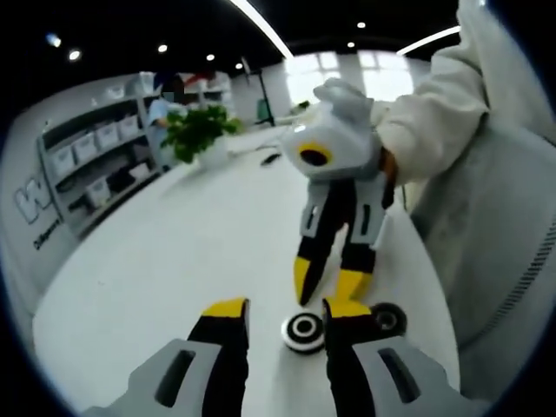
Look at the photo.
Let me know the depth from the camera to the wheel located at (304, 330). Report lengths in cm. 12.9 cm
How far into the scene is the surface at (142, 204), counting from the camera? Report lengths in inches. 24.5 in
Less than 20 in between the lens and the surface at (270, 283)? yes
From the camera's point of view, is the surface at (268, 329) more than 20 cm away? no
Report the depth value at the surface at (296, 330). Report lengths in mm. 130 mm
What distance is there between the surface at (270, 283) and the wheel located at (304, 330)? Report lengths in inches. 3.2 in
